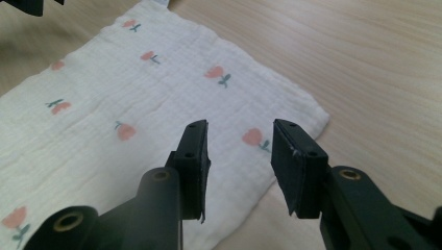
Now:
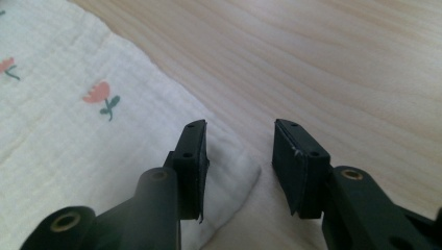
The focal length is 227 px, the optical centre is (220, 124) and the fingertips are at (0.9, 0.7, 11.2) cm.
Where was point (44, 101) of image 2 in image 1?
[177, 76]
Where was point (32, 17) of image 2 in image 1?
[160, 28]
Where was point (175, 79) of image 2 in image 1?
[267, 66]
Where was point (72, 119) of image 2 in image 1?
[199, 87]
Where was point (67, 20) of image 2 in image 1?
[186, 29]
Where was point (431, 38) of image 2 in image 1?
out of view
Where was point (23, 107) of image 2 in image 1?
[164, 80]
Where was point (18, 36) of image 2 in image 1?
[152, 39]
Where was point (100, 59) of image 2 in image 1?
[214, 53]
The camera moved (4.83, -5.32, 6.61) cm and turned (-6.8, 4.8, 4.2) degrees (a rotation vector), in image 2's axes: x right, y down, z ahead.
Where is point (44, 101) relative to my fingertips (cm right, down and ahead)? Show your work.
Match in image 1: (177, 76)
Lens distortion: small
Corrected for the turn = (177, 76) rotated by (6.8, -4.8, -4.2) degrees = (151, 50)
Disparity in x = 151 - 44 = 107 px
Pixels from centre = 151 - 220 = -69 px
Depth = (focal length * move right - pixels from centre * move ahead) / disparity = (227 * 4.83 - (-69) * 6.61) / 107 = (1096.41 - (-456.09)) / 107 = 1552.5 / 107 = 14.5 cm
Right of the camera ~ -11.4 cm
Down from the camera ~ -1.5 cm
Offset = (right, down, depth) - fingertips = (-11.4, -1.5, 14.5) - (0.9, 0.7, 11.2) = (-12.3, -2.2, 3.3) cm
Between the fingers? no
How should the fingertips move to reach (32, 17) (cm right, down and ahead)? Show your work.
Match in image 1: (160, 28)
Lens distortion: small
Corrected for the turn = (160, 28) rotated by (6.8, -4.8, -4.2) degrees = (126, -3)
Disparity in x = 126 - 32 = 94 px
Pixels from centre = 126 - 220 = -94 px
Depth = (focal length * move right - pixels from centre * move ahead) / disparity = (227 * 4.83 - (-94) * 6.61) / 94 = (1096.41 - (-621.34)) / 94 = 1717.75 / 94 = 18.3 cm
Right of the camera ~ -15.3 cm
Down from the camera ~ -8.7 cm
Offset = (right, down, depth) - fingertips = (-15.3, -8.7, 18.3) - (0.9, 0.7, 11.2) = (-16.2, -9.4, 7.1) cm
Between the fingers? no
